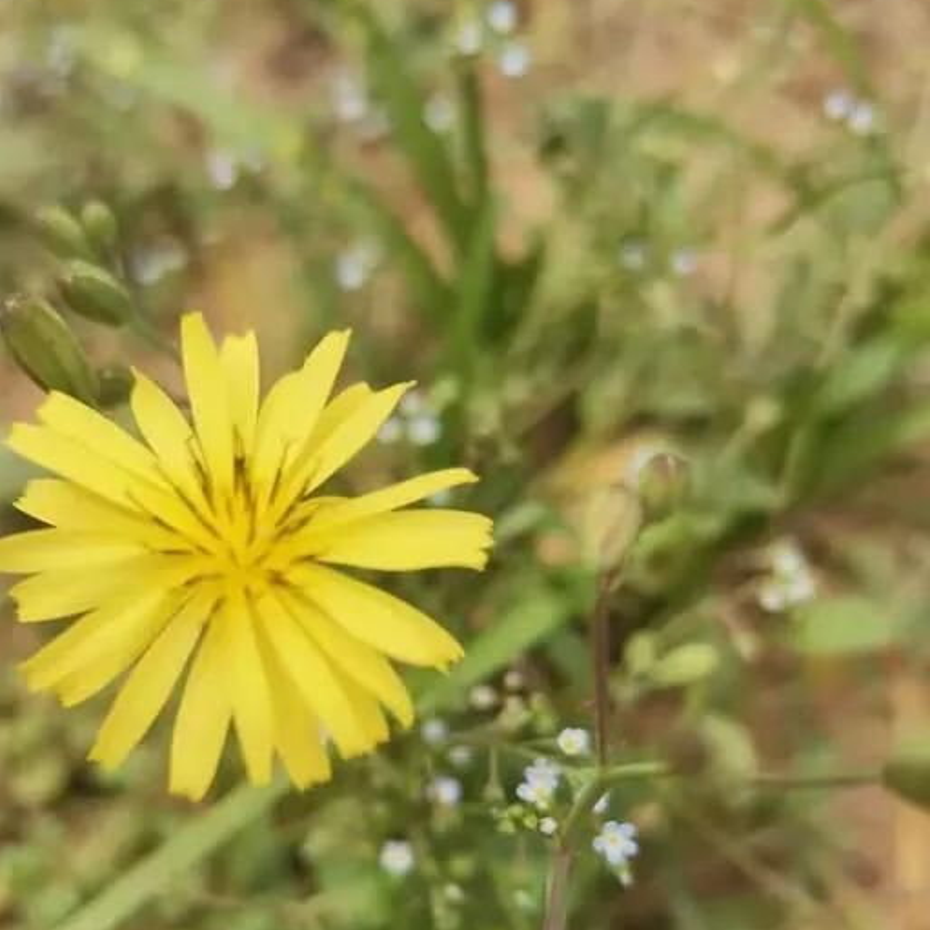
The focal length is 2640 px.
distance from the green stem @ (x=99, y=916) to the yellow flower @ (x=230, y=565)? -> The distance is about 1.1 inches.
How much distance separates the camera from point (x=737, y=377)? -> Looks like 7.1 inches.
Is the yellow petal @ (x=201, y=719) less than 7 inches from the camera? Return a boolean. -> True
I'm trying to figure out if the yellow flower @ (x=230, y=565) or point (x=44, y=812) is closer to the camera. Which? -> Pretty sure it's the yellow flower @ (x=230, y=565).
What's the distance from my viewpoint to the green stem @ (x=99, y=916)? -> Depth: 5.8 inches.
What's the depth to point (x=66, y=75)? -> Roughly 8.0 inches.
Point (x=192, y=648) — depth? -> Close to 5.2 inches.
